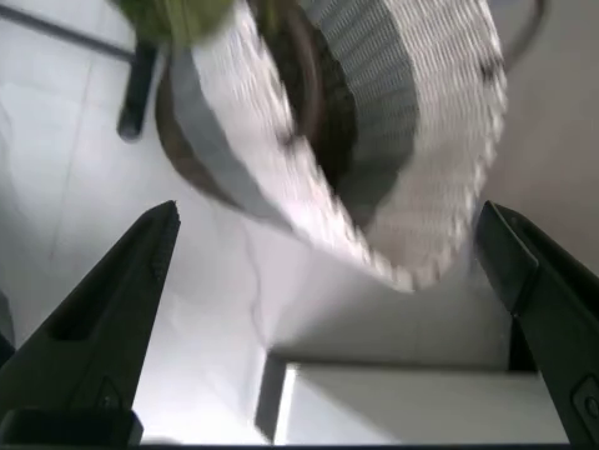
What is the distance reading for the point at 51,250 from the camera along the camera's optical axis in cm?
63.9

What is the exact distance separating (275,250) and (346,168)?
0.23m

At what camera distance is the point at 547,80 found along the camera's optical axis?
1002 mm

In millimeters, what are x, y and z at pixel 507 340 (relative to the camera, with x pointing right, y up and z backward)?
(606, -337, -1180)

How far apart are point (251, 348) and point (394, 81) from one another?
0.55 metres

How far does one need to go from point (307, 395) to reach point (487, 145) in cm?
47.8

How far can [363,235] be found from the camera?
55.7 cm

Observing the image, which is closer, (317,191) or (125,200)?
(317,191)

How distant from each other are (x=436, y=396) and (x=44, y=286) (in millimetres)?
695

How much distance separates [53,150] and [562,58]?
44.35 inches

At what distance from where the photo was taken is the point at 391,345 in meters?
0.97

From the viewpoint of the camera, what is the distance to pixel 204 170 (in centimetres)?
59.7

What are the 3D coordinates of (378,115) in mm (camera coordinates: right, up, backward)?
(126, 176, -653)

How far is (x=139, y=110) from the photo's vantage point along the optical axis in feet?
2.23

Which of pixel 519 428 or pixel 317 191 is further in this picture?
pixel 519 428

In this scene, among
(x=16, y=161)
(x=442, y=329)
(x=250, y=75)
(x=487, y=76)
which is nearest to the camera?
(x=250, y=75)

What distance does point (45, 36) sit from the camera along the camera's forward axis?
62.8cm

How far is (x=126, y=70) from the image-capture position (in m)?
0.69

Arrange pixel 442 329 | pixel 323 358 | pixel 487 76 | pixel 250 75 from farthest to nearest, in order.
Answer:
pixel 442 329 → pixel 323 358 → pixel 487 76 → pixel 250 75

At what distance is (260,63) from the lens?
1.031 feet

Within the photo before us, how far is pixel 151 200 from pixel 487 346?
3.217ft

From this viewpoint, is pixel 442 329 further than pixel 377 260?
Yes

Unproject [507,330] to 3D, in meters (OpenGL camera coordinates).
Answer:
(0.605, -0.308, -1.180)
